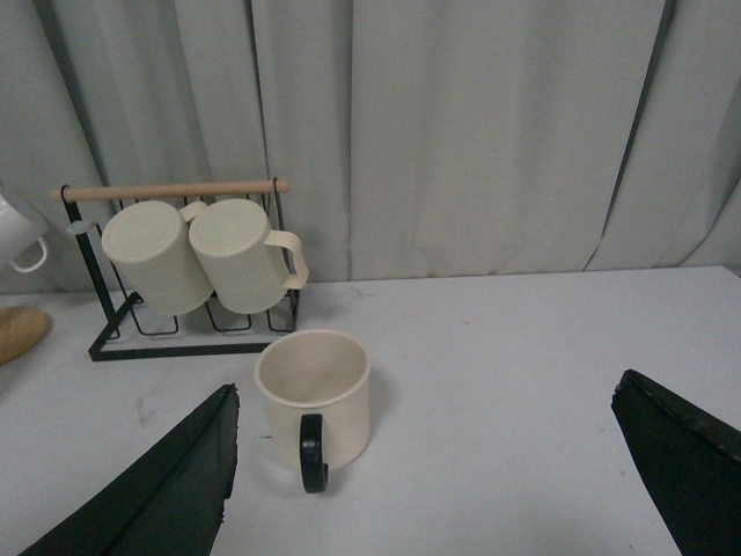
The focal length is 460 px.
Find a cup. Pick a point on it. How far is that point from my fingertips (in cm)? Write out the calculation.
Where the fingertips would meet: at (407, 387), depth ≈ 10.0 cm
Cup: at (313, 373), depth ≈ 44.3 cm
Ahead = object depth − fingertip depth = 44.3 − 10.0 = 34.3 cm
Right of the fingertips ≈ -6.3 cm
Down from the fingertips ≈ 6.4 cm
Distance = √(ahead² + right² + down²) = √(34.3² + (-6.3)² + 6.4²) = 35.5 cm
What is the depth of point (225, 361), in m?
0.51
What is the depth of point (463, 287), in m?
0.64
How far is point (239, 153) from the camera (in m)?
0.52
